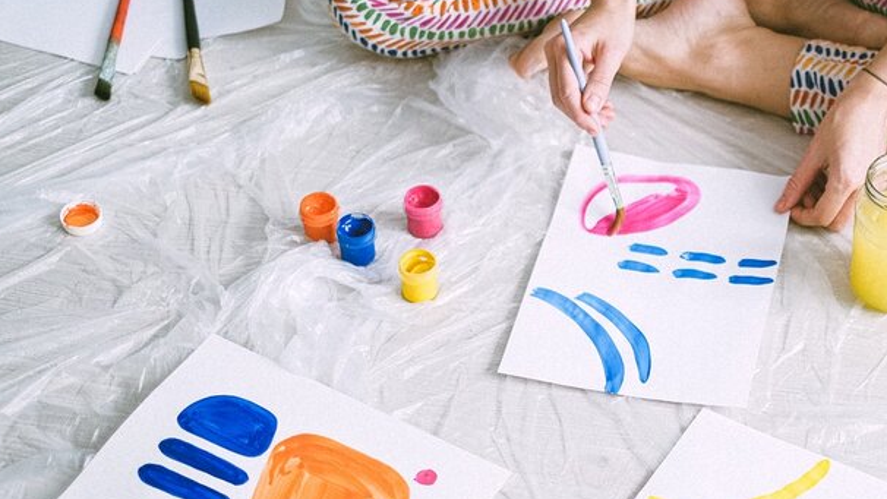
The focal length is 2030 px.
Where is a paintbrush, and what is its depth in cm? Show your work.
Pixel: (599, 135)
Endpoints: (564, 18), (616, 231)
Span in pixels = sqrt((616 - 564)^2 + (231 - 18)^2) = 219 px
Physical span ≈ 18.4 cm
Depth = focal length * physical span / span in pixels = 2030 * 18.4 / 219 = 170.6 cm
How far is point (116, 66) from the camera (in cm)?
191.8
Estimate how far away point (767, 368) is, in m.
1.632
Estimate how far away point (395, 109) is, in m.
1.880
